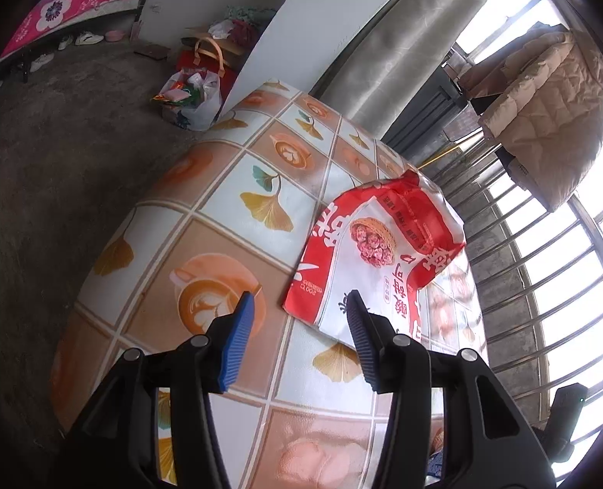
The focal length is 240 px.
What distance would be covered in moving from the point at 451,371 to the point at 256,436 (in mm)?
114

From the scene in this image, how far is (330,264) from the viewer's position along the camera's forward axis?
0.209m

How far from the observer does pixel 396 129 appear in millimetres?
853

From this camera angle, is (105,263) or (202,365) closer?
(202,365)

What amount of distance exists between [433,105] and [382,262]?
0.873 meters

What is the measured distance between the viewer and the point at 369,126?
2.679 feet

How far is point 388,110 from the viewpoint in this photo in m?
0.748

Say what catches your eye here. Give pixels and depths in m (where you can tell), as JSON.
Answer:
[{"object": "metal railing", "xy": [532, 285]}, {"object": "tiled-pattern table", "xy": [230, 209], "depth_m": 0.177}]

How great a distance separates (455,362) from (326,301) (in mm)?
128

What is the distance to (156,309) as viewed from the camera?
11.2cm

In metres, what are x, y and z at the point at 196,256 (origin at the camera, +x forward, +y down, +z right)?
(0.143, 0.008, -0.068)

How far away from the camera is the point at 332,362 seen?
0.162 meters

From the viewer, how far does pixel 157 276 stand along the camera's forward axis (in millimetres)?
122

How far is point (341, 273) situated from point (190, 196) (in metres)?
0.144

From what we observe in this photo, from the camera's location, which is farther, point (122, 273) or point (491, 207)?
point (491, 207)

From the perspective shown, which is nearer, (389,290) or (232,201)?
(232,201)

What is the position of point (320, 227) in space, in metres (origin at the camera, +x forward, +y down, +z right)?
(0.224, -0.016, 0.018)

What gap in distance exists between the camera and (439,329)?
0.889ft
